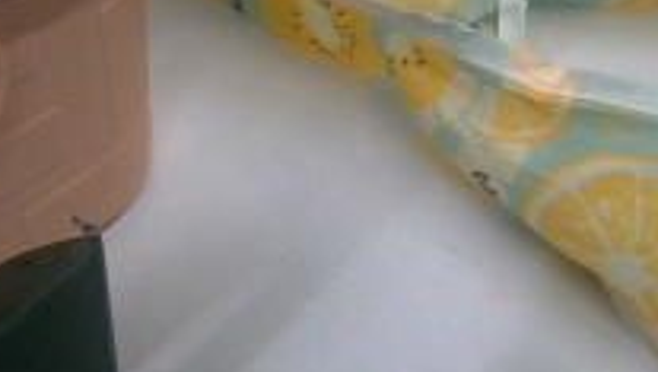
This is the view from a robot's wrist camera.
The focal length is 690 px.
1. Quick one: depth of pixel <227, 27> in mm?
Roughly 218 mm from the viewpoint.
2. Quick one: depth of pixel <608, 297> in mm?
Roughly 167 mm from the viewpoint.
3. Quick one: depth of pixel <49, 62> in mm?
Roughly 118 mm from the viewpoint.
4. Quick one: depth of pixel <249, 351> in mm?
Roughly 150 mm from the viewpoint.
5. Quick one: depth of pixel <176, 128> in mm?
Roughly 190 mm from the viewpoint.
